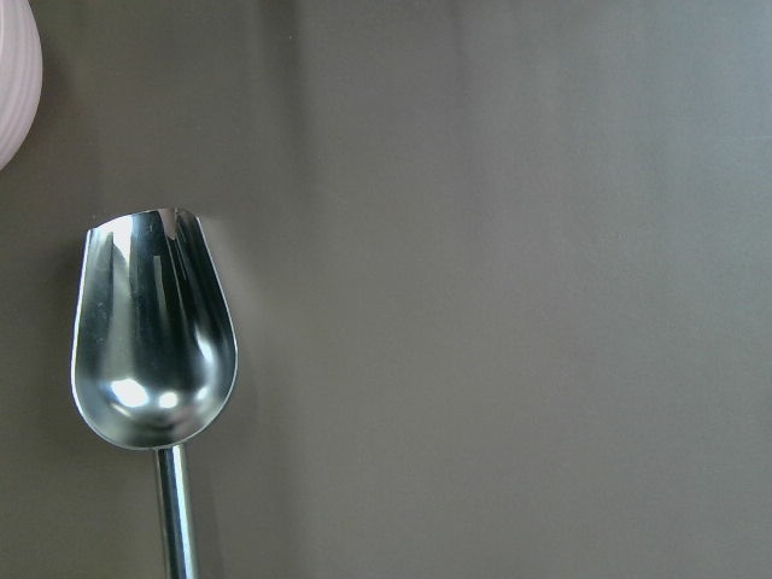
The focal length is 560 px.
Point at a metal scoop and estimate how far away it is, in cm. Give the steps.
Pixel: (153, 344)
Edges: (73, 384), (227, 398)
Span in pixels = √((227 − 73)² + (398 − 384)²) = 155 px
True span ≈ 9.0 cm
Distance = focal length × true span ÷ span in pixels = 560 × 9.0 ÷ 155 = 32.5 cm
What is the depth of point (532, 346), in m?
0.373
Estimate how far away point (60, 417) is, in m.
0.364
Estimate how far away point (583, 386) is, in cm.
37.5
